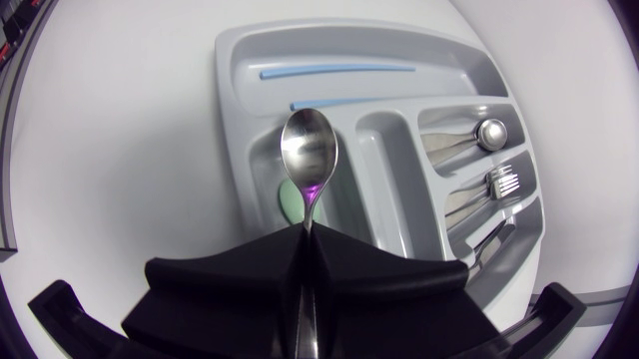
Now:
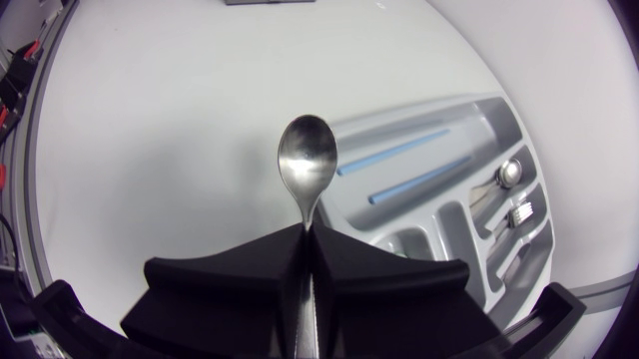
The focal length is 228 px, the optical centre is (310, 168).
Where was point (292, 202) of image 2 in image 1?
[208, 97]
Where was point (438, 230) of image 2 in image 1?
[381, 157]
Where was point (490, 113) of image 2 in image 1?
[472, 70]
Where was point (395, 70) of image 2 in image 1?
[362, 9]
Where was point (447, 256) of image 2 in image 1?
[392, 193]
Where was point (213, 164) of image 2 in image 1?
[151, 63]
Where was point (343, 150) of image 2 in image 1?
[273, 54]
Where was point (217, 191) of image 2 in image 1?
[146, 85]
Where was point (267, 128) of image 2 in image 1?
[207, 37]
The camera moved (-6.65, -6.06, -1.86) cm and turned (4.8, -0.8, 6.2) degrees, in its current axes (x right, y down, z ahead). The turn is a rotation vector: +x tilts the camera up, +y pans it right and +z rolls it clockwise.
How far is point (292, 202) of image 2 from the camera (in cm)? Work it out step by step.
In image 1: (208, 97)
Lens distortion: too large to triangulate
Depth: about 18.1 cm
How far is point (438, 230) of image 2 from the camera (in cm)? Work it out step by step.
In image 1: (381, 157)
Lens distortion: too large to triangulate
Depth: about 18.7 cm
